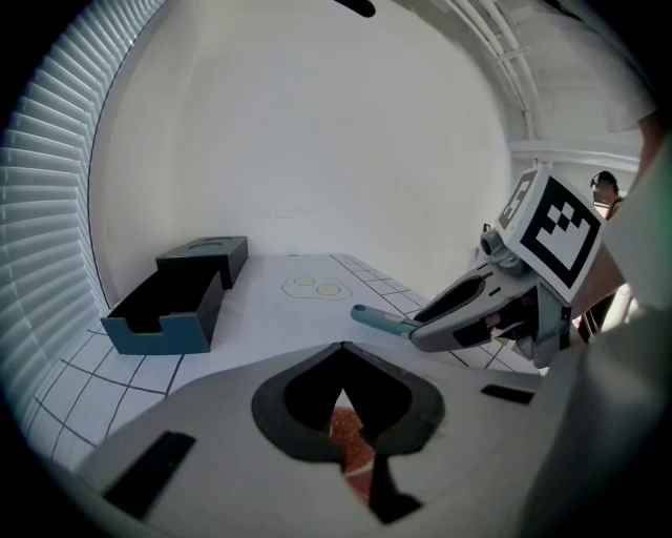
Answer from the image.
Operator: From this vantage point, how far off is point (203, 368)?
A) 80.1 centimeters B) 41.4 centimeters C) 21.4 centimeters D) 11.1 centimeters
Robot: D
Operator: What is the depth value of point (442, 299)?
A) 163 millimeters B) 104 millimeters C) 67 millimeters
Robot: A
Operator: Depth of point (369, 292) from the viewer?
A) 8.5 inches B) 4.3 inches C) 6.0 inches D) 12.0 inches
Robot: D
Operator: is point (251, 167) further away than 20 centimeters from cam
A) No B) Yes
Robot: B
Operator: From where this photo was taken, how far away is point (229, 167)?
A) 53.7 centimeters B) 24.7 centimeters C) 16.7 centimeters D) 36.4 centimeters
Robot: D
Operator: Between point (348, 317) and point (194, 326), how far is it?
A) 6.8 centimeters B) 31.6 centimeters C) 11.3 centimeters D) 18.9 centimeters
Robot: D
